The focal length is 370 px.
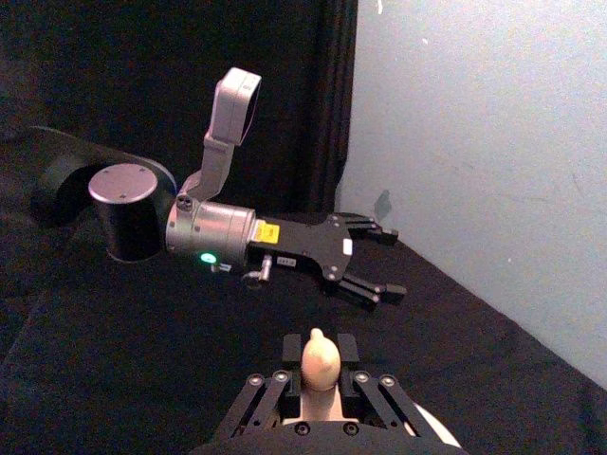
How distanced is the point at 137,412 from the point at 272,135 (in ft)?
2.412

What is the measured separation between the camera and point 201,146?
2.901 ft

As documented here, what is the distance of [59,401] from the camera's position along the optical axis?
32.4 cm

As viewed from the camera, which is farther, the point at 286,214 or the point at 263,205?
the point at 263,205

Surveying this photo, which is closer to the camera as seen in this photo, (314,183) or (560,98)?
(560,98)

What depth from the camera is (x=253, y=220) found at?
1.200ft

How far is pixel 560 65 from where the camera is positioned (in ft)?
1.451

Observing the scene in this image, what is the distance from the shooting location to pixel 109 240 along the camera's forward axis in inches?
13.94

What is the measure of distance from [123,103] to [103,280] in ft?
1.492

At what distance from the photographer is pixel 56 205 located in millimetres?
345

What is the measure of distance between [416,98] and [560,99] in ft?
0.940

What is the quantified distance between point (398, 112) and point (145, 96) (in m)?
0.542

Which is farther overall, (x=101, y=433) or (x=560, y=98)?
(x=560, y=98)

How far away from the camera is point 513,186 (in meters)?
0.510

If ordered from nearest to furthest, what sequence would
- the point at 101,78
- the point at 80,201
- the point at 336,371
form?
1. the point at 336,371
2. the point at 80,201
3. the point at 101,78

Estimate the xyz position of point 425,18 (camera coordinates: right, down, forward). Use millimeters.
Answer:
(223, -377, 667)

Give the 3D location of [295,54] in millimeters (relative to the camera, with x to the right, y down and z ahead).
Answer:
(-14, -417, 893)

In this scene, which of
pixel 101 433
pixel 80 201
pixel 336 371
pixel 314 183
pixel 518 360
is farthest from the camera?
pixel 314 183

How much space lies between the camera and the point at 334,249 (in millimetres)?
355

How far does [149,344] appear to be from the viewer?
40.3 centimetres

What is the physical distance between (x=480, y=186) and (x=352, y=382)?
51.3cm

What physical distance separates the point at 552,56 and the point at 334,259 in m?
0.379

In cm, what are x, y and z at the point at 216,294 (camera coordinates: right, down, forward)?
(-11.6, 9.1, 51.0)
